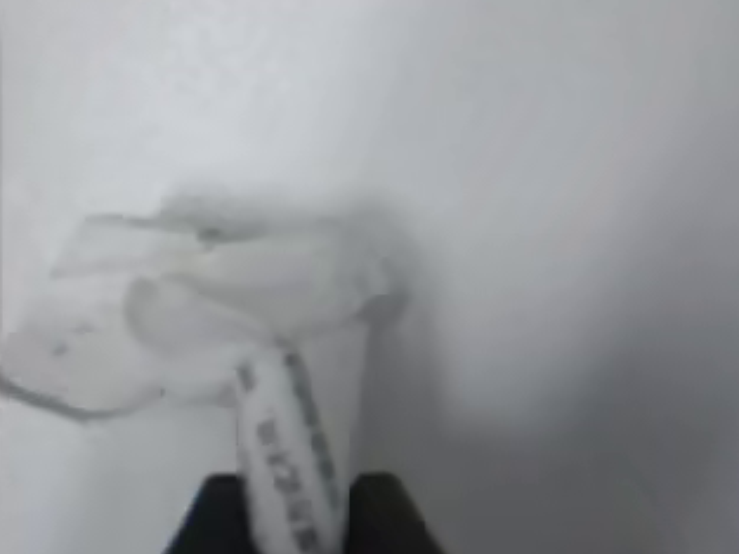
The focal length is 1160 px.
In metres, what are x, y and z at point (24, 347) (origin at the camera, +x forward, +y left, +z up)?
(0.139, 0.042, -0.009)

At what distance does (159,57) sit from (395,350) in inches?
1.73

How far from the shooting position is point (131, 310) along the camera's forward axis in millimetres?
133

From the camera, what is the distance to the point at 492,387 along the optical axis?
13.8cm

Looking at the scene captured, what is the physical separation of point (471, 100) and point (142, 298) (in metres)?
0.044

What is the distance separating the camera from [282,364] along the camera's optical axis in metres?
0.116

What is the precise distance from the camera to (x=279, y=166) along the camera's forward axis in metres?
0.136

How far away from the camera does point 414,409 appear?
139 millimetres

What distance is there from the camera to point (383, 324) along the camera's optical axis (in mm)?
138

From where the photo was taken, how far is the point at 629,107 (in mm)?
133

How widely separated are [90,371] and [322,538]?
0.144 feet

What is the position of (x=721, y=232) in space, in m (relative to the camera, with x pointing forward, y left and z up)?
(0.134, -0.040, 0.005)

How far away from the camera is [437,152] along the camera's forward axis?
5.30 inches

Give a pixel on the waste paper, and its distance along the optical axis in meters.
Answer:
[206, 312], 0.126 meters

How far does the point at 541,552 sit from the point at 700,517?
19 mm
